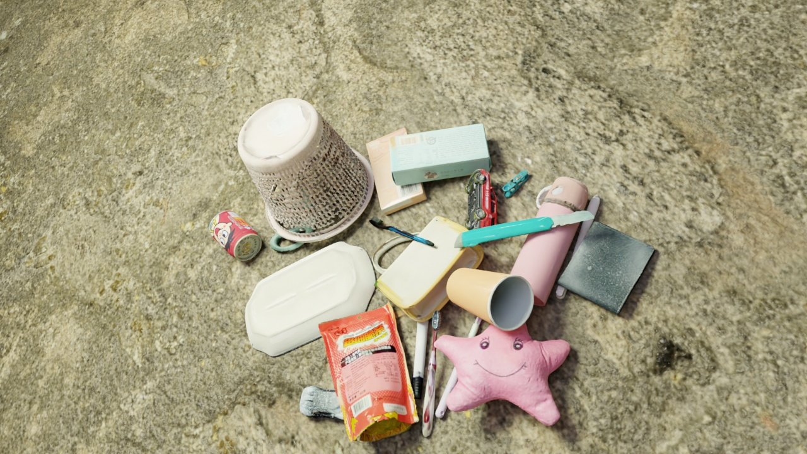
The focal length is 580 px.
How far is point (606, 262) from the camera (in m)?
0.843
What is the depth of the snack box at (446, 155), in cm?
101.9
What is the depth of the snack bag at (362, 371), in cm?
90.7
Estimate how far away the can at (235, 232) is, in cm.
112.9
